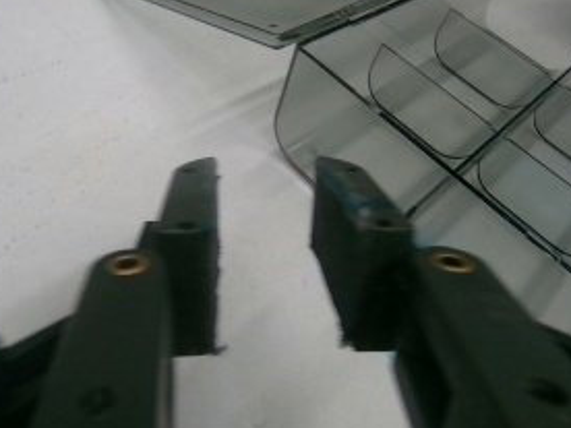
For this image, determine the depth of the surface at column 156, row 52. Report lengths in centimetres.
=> Roughly 19.4 centimetres from the viewpoint.
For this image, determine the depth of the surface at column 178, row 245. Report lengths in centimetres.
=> Roughly 7.6 centimetres from the viewpoint.
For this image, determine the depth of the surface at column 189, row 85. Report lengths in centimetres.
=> Roughly 18.7 centimetres from the viewpoint.
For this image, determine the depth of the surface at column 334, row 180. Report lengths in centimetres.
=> Roughly 10.2 centimetres from the viewpoint.
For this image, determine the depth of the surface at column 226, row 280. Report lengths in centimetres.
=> Roughly 14.2 centimetres from the viewpoint.
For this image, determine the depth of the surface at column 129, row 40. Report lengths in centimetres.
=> Roughly 19.4 centimetres from the viewpoint.
